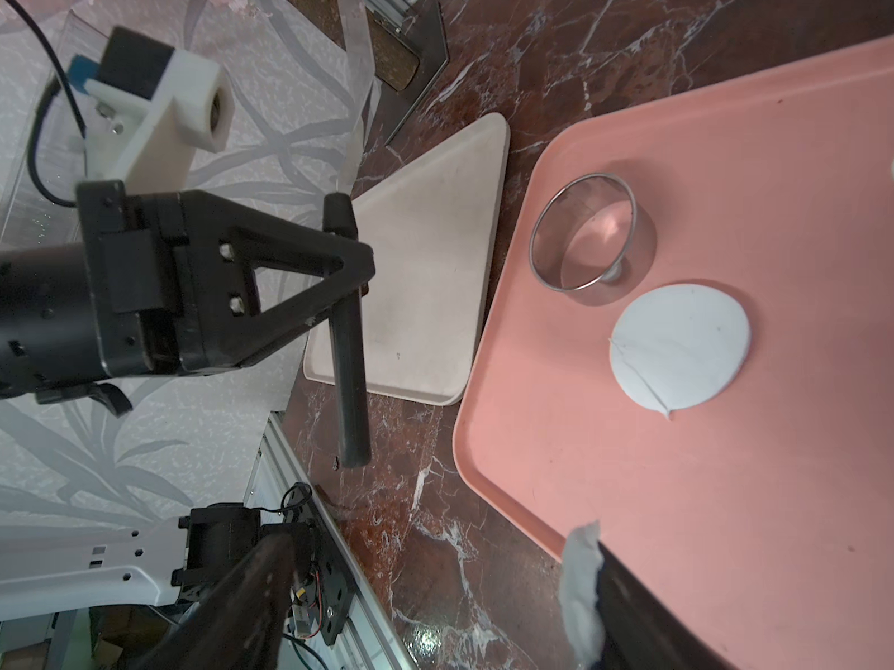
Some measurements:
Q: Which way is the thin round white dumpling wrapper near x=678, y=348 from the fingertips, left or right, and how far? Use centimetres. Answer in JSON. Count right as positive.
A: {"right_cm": 13.3}
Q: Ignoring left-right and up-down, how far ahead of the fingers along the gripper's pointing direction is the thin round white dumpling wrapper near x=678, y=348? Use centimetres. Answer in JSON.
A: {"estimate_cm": 11.7}
